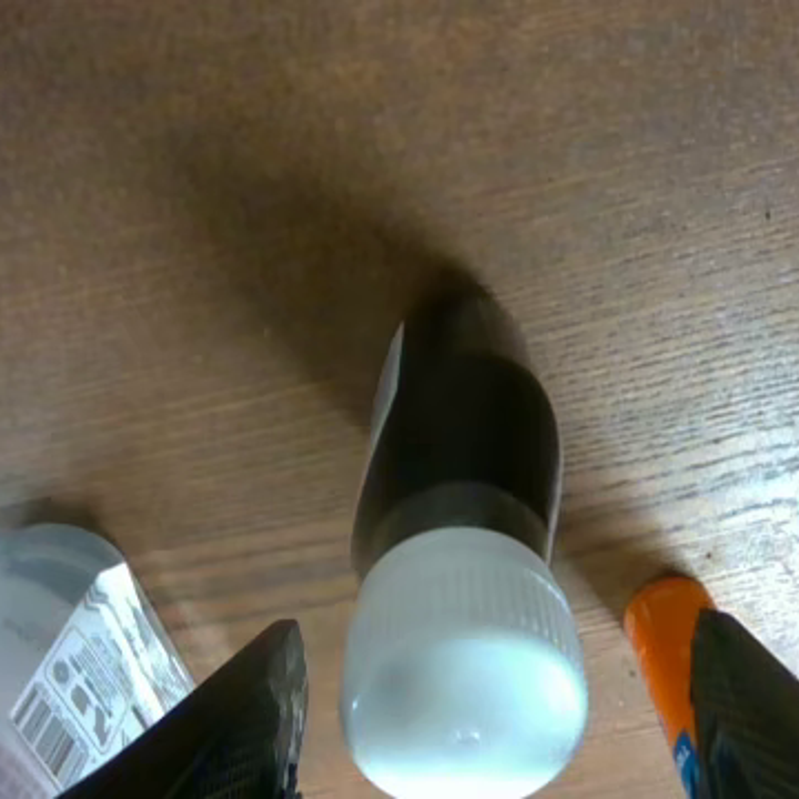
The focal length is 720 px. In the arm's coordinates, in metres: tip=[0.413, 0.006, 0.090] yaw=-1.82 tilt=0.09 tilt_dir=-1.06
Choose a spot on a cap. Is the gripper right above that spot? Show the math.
Cap: at (464, 675)
Spot straight below the gripper: (469, 661)
Gap right in the image ~ -0.001 m
Gap up in the image ~ 0.010 m
Image right, in the arm's axes = (cos(yaw), sin(yaw)) = (cos(-1.82), sin(-1.82)) = (-0.247, -0.969)
Image up, in the arm's axes = (-sin(yaw), cos(yaw)) = (0.969, -0.247)
Move = gap right * image right + gap up * image up = -0.001 * (-0.247, -0.969) + 0.010 * (0.969, -0.247) = (0.010, -0.002) m
New position = tip + move = (0.413, 0.006) + (0.010, -0.002) = (0.423, 0.004) m
Distance to move = sqrt(0.010**2 + (-0.002)**2) = 0.010 m
Lined up (within 0.02 m)? 0.010 < 0.02, so yes
